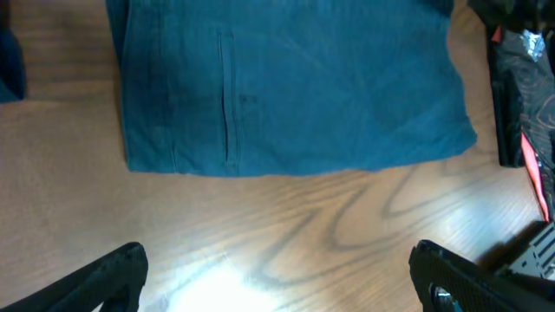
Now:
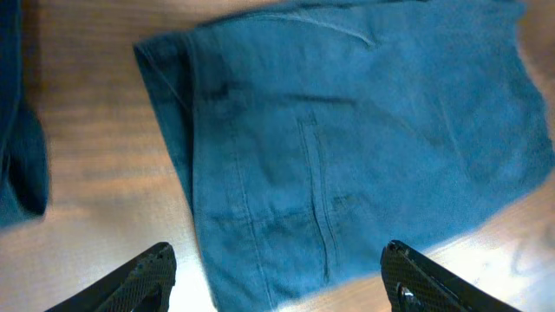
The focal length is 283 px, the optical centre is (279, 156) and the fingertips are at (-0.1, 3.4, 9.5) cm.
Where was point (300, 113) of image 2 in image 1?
[220, 27]
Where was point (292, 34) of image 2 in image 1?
out of view
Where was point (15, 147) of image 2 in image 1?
out of view
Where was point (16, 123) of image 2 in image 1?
out of view
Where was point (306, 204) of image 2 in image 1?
[216, 94]
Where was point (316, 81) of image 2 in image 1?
[238, 11]
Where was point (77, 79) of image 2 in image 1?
[39, 10]
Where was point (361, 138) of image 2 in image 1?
[271, 56]
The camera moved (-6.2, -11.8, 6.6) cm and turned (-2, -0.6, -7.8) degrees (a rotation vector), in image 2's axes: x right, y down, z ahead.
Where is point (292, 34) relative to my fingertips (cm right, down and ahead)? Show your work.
Match in image 1: out of view, so can't triangulate
Depth by eye ≈ 24.9 cm
Right of the camera = (x - centre x) * depth / focal length = (292 - 279) * 24.9 / 283 = 1.1 cm
Down from the camera = (y - centre y) * depth / focal length = (34 - 156) * 24.9 / 283 = -10.7 cm
Offset = (right, down, depth) - fingertips = (1.1, -10.7, 24.9) - (-0.1, 3.4, 9.5) = (1.2, -14.1, 15.4) cm
Would the fingertips close on that exact spot? no
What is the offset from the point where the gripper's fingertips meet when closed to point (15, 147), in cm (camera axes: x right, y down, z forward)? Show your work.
Match in image 1: out of view, so can't triangulate
Depth by eye ≈ 15.9 cm
Right of the camera ≈ -15.1 cm
Down from the camera ≈ -0.5 cm
Offset = (right, down, depth) - fingertips = (-15.1, -0.5, 15.9) - (-0.1, 3.4, 9.5) = (-15.0, -3.9, 6.4) cm
Would the fingertips close on that exact spot? no
